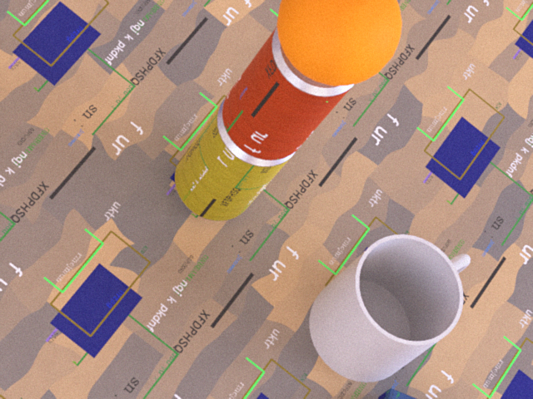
| camera depth of the point at [371, 327] | 4.3 feet |
| camera depth of the mug at [395, 299] | 4.7 feet |
| the point at [151, 262] camera distance | 4.6 feet |
| depth to the point at [203, 202] | 4.6 feet |
| the mug at [395, 299] distance from the point at [465, 256] | 0.3 feet |
